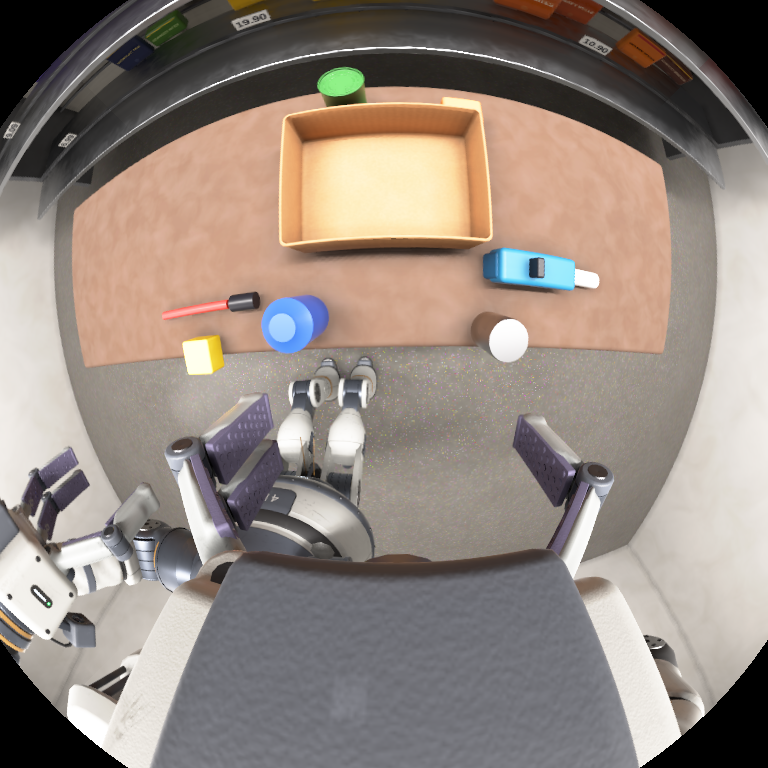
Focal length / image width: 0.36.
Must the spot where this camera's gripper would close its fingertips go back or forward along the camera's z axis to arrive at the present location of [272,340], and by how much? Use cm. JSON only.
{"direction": "forward", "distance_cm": 19.6}

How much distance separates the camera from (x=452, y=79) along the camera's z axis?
0.74 meters

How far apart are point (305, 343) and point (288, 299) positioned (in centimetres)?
5.9

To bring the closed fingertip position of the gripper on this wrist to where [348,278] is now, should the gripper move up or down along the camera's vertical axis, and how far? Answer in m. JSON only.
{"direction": "up", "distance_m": 0.182}

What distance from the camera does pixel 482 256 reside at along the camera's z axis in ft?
1.23

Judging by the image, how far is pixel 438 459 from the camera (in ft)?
4.74

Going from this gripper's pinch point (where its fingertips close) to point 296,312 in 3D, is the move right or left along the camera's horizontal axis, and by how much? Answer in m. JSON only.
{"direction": "left", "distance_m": 0.110}

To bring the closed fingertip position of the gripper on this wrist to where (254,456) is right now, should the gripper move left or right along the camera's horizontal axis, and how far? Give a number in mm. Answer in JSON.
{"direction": "left", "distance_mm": 66}

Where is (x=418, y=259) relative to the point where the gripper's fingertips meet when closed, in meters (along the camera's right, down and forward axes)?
(0.045, -0.208, 0.250)

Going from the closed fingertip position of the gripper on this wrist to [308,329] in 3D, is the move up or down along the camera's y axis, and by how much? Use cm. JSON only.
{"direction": "up", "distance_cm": 9.0}

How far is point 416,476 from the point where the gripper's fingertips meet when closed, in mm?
1455

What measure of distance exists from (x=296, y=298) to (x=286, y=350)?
0.219 feet

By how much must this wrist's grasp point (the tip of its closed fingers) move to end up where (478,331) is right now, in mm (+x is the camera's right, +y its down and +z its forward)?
(128, -98, 243)

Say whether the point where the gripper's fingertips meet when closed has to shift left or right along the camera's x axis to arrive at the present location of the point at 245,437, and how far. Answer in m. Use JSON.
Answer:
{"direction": "left", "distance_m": 0.062}

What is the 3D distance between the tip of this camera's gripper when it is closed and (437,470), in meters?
1.45

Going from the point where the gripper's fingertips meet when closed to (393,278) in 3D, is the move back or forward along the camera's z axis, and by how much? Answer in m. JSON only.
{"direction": "forward", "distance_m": 0.261}

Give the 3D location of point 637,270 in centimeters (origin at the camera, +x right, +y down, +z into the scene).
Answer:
(50.3, -22.5, 35.5)

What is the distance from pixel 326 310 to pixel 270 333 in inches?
4.38

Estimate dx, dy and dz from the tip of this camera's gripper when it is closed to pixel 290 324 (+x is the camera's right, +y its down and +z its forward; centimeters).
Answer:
(-11.6, -9.4, 18.0)

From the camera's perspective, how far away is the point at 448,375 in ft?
4.20
